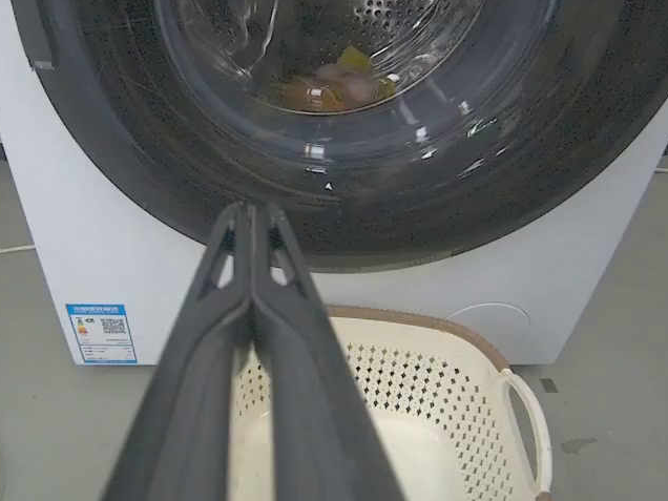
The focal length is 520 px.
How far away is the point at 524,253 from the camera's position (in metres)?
0.569

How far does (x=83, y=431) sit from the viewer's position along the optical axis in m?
0.602

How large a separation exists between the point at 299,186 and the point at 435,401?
31.7cm

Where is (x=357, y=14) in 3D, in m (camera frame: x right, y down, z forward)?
(0.021, -0.199, 0.420)

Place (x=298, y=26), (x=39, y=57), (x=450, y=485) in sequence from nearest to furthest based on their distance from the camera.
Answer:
(x=39, y=57) < (x=298, y=26) < (x=450, y=485)

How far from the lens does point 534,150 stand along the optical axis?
0.437 metres

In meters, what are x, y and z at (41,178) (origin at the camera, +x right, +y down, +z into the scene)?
(-0.273, -0.065, 0.444)

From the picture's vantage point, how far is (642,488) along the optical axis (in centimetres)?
63.2

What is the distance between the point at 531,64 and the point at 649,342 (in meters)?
0.535

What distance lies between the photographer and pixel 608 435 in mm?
679

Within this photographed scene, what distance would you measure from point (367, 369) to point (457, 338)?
4.45 inches

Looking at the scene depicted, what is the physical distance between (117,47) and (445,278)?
40.3cm

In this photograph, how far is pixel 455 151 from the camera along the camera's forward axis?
0.454 metres

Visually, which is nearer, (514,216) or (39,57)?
(39,57)

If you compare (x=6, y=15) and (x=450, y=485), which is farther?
(x=450, y=485)

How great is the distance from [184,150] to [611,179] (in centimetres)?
39.7

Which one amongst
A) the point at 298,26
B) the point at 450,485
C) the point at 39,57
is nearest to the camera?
the point at 39,57

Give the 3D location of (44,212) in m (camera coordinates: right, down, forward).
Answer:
(-0.284, -0.034, 0.471)

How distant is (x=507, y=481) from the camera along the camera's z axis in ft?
1.654

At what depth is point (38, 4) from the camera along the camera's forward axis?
0.313 metres

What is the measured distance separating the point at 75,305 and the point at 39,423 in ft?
0.546

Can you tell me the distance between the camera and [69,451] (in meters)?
0.582

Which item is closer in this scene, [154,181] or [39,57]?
[39,57]
